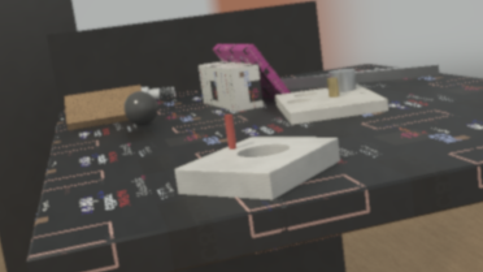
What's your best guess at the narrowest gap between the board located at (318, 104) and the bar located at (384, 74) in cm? 10.7 cm.
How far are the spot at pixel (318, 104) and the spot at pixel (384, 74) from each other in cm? 25.4 cm.
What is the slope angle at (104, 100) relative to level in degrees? 23°.
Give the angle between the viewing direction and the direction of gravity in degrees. 79°.
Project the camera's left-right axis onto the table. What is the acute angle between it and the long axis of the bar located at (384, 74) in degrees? 16°.
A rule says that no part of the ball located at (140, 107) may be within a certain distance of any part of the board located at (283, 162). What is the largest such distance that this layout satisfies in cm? 28.7 cm.
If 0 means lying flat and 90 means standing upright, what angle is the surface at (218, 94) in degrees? 90°.
